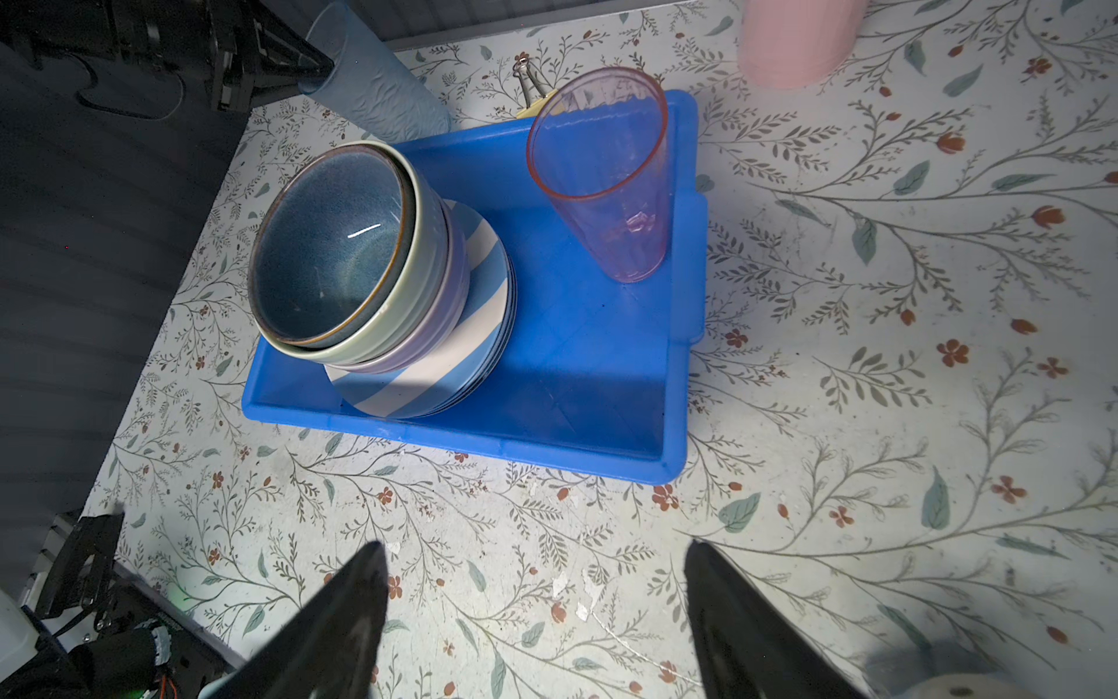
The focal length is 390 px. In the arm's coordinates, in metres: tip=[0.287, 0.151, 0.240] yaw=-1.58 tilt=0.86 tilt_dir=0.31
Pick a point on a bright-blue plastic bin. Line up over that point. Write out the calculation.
Bright-blue plastic bin: at (580, 401)
Going straight down, the gripper lands at: (638, 512)
Gap right in the image ~ -0.040 m
Gap up in the image ~ 0.081 m
Image right, in the arm's axes = (cos(yaw), sin(yaw)) = (cos(-1.58), sin(-1.58)) = (-0.009, -1.000)
Image up, in the arm's axes = (-sin(yaw), cos(yaw)) = (1.000, -0.009)
Move = gap right * image right + gap up * image up = -0.040 * (-0.009, -1.000) + 0.081 * (1.000, -0.009) = (0.081, 0.039) m
Target = tip + move = (0.287, 0.151) + (0.081, 0.039) = (0.368, 0.190) m
Length of the move = sqrt(0.081**2 + 0.039**2) = 0.090 m
Lined up to begin with (within 0.02 m)? 0.090 >= 0.02, so no
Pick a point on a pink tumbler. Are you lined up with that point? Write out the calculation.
Pink tumbler: at (798, 35)
Going straight down, the gripper lands at: (638, 512)
Gap right in the image ~ 0.157 m
Gap up in the image ~ 0.323 m
Image right, in the arm's axes = (cos(yaw), sin(yaw)) = (cos(-1.58), sin(-1.58)) = (-0.009, -1.000)
Image up, in the arm's axes = (-sin(yaw), cos(yaw)) = (1.000, -0.009)
Move = gap right * image right + gap up * image up = 0.157 * (-0.009, -1.000) + 0.323 * (1.000, -0.009) = (0.322, -0.160) m
Target = tip + move = (0.287, 0.151) + (0.322, -0.160) = (0.609, -0.009) m
Length of the move = sqrt(0.322**2 + (-0.160)**2) = 0.360 m
Lined up (within 0.02 m)? 0.360 >= 0.02, so no
